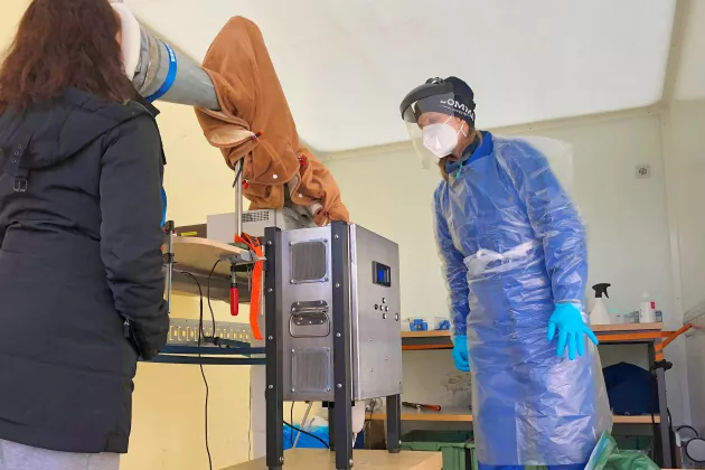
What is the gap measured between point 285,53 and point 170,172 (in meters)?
0.82

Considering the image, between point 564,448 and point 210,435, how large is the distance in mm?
1951

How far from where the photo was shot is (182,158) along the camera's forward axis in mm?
2965

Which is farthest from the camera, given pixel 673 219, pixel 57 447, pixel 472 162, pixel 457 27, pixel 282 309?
pixel 673 219

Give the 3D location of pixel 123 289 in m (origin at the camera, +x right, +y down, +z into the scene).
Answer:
(-0.37, 0.09, 1.00)

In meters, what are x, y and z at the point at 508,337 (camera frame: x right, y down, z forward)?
(0.44, 0.29, 1.72)

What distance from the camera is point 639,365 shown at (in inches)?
140

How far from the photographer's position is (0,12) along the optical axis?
2152 mm

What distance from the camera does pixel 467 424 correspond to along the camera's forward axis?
355 cm

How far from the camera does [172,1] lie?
260 centimetres

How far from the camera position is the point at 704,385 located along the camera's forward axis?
9.03ft

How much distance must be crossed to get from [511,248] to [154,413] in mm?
1728

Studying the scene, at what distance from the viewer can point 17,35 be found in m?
1.08

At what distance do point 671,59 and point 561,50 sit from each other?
61 cm

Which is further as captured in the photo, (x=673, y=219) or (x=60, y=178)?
(x=673, y=219)

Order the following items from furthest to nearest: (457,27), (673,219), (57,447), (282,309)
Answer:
1. (673,219)
2. (457,27)
3. (282,309)
4. (57,447)

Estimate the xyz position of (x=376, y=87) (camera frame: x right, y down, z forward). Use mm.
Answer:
(133, -813, 3400)

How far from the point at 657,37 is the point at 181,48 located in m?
2.28

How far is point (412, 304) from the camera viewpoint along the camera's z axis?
4.08 m

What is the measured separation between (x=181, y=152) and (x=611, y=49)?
2.15 m

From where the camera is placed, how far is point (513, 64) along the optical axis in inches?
124

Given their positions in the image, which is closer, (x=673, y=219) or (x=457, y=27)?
(x=457, y=27)
